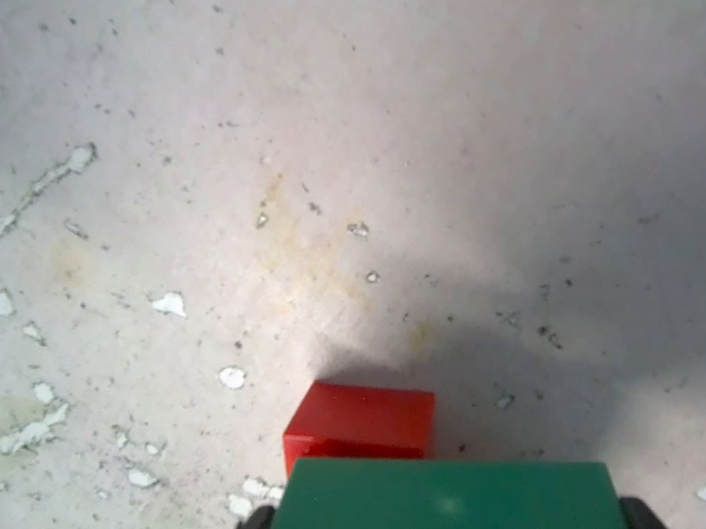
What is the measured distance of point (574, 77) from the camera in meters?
0.09

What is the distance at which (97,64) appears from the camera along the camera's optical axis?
0.12 metres

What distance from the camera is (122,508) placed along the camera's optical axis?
165 mm

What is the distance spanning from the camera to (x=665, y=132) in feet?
0.29

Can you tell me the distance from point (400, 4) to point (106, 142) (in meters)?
0.08

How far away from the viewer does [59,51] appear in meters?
0.12

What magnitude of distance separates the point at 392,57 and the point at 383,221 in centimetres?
3.3

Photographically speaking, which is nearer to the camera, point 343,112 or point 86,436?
point 343,112

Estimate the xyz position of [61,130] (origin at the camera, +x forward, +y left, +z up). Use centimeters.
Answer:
(12.7, 6.7, 3.0)

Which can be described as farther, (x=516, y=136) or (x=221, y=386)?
(x=221, y=386)

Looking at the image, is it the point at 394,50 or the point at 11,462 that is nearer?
the point at 394,50

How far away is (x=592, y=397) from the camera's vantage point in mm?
111

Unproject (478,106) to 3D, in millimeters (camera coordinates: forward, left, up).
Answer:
(97, -27, 31)

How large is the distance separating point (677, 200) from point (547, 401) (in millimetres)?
54

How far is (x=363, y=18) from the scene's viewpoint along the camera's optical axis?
0.323ft

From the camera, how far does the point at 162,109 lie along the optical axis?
4.63 inches

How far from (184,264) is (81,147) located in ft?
0.11

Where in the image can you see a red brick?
(359, 424)
